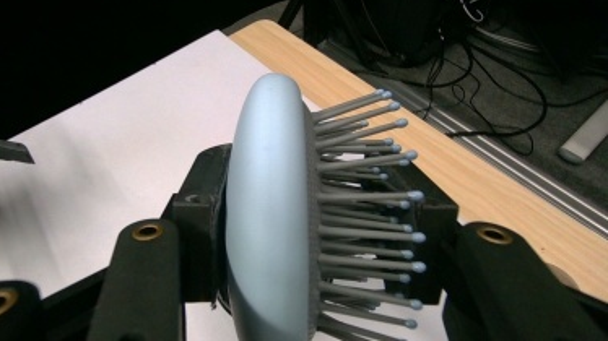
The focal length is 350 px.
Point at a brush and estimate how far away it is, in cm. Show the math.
Pixel: (322, 239)
Endpoints: (228, 207), (412, 207)
Span in the image = 412 − 228 = 184 px
True span ≈ 4.0 cm
Distance = focal length × true span / span in the image = 350 × 4.0 / 184 = 7.6 cm
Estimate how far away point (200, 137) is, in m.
0.460
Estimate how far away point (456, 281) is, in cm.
6.9
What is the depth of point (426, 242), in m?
0.076
